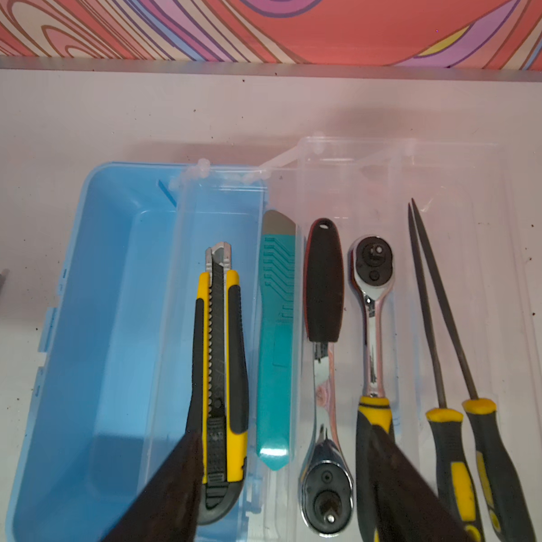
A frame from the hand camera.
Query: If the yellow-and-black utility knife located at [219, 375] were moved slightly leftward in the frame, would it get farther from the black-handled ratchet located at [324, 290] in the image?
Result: Yes
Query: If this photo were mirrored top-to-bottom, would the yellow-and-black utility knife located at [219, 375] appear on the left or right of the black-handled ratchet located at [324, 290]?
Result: Left
